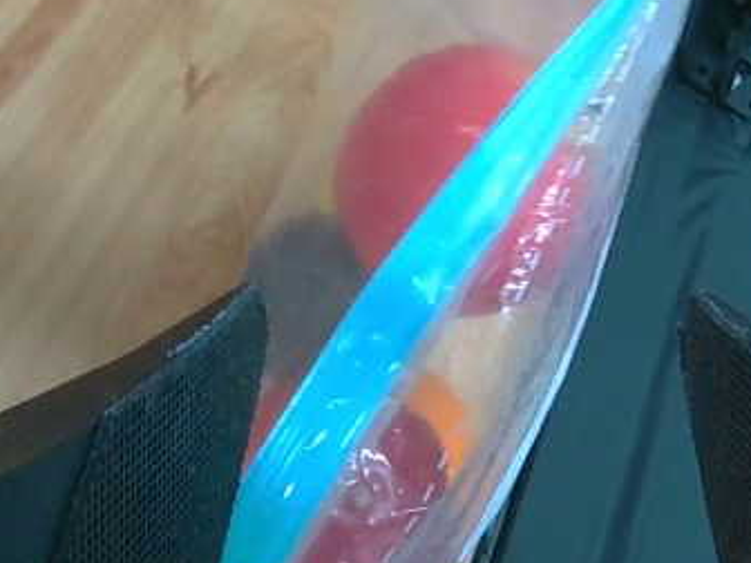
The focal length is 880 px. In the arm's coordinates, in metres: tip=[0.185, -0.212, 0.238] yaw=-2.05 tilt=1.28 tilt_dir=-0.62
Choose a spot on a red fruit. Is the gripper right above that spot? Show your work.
Red fruit: pixel (410, 153)
Going straight down, the gripper lands at: (470, 323)
Offset right in the image ≈ 0.014 m (measured in the arm's xy plane; from this camera angle, the point appears left of the landing spot)
Offset up in the image ≈ 0.066 m
Image right, in the arm's axes = (cos(yaw), sin(yaw)) = (cos(-2.05), sin(-2.05)) = (-0.461, -0.887)
Image up, in the arm's axes = (-sin(yaw), cos(yaw)) = (0.887, -0.461)
Move = offset right × image right + offset up × image up = 0.014 × (-0.461, -0.887) + 0.066 × (0.887, -0.461) = (0.052, -0.043) m
New position = tip + move = (0.185, -0.212) + (0.052, -0.043) = (0.237, -0.255) m
Length of the move = √(0.052² + (-0.043)²) = 0.067 m
Lined up (within 0.02 m)? 0.067 ≥ 0.02, so no
